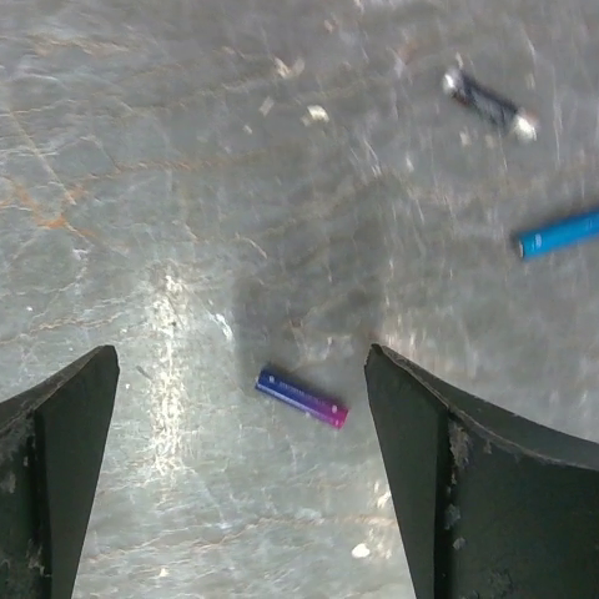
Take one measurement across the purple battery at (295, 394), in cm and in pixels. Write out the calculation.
Actual size ~ 4.3 cm
Edges: (258, 376), (344, 419)
Apparent size = sqrt((344 - 258)**2 + (419 - 376)**2) = 96 px
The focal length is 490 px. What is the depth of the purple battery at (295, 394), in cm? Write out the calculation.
Distance = focal length * actual size / apparent size = 490 * 4.3 / 96 = 21.9 cm
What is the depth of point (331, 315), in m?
0.222
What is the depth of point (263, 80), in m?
0.219
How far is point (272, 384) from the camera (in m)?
0.223
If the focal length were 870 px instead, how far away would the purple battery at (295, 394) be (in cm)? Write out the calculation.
Distance = focal length * actual size / apparent size = 870 * 4.3 / 96 = 39.0 cm
